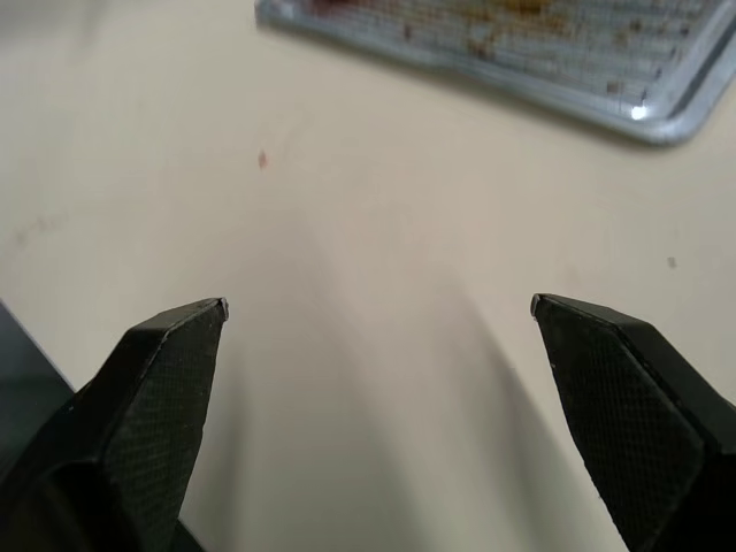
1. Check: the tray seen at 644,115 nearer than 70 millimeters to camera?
No
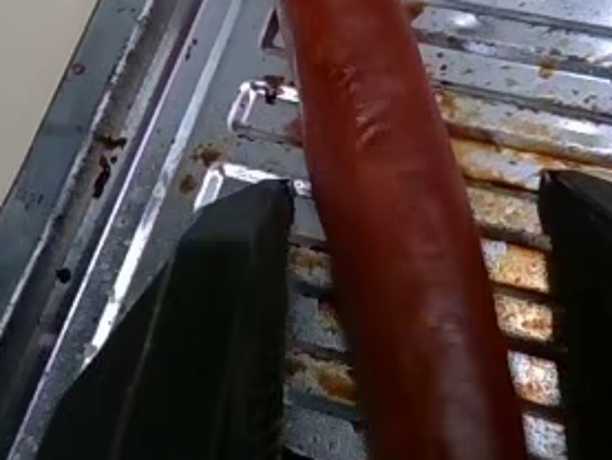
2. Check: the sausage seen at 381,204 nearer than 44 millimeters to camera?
No
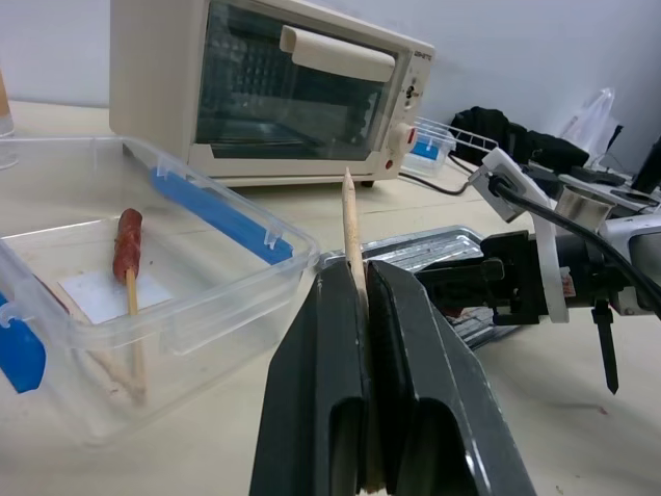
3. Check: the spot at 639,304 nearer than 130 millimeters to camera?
No
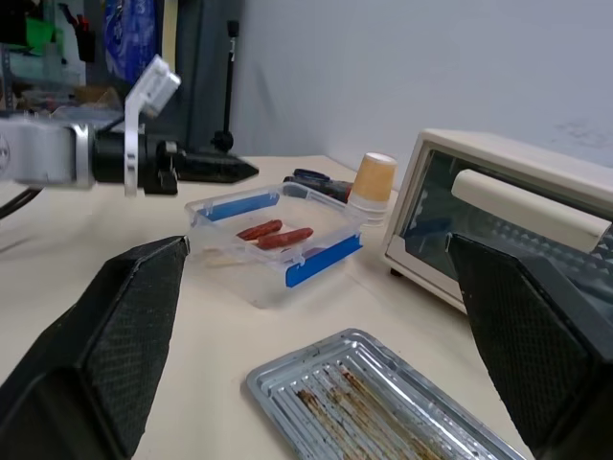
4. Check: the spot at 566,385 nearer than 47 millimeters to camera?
No
